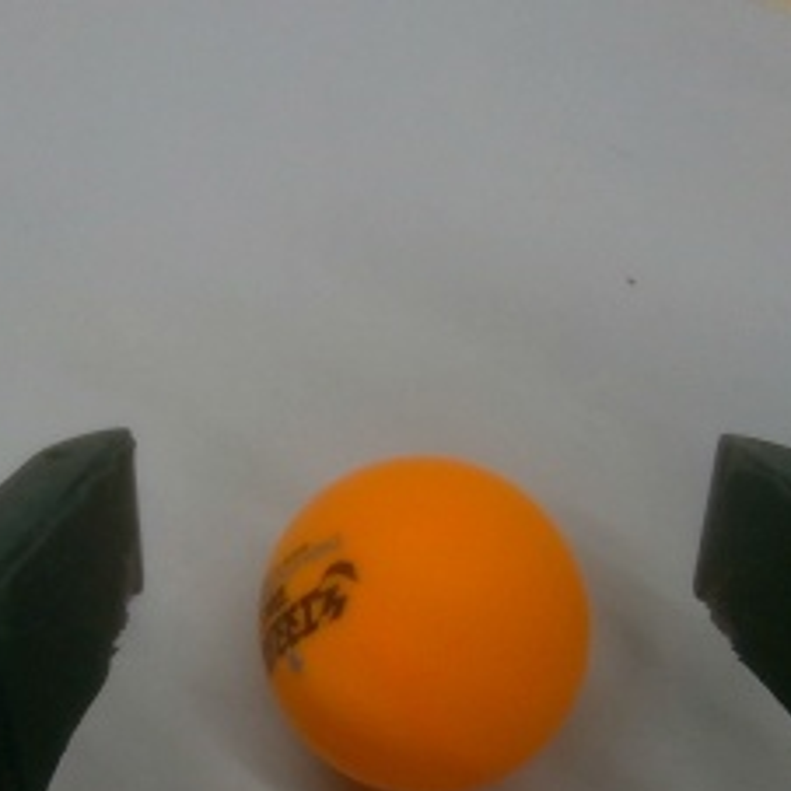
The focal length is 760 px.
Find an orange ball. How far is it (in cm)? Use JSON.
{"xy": [425, 621], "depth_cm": 8.1}
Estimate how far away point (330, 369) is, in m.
0.15
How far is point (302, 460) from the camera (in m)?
0.14
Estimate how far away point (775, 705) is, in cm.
11.4
